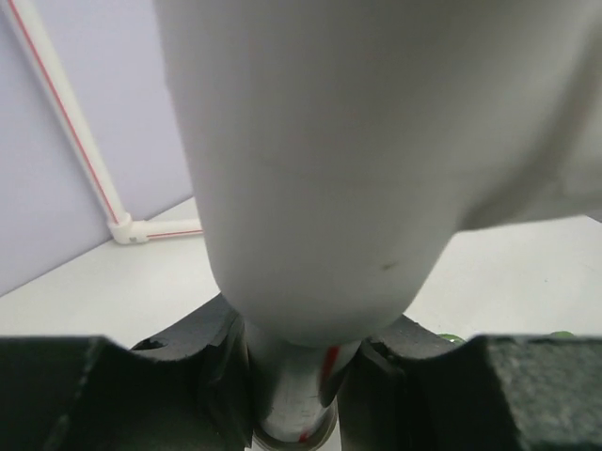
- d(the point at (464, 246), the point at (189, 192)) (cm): 47.8
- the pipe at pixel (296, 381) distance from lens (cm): 10.3
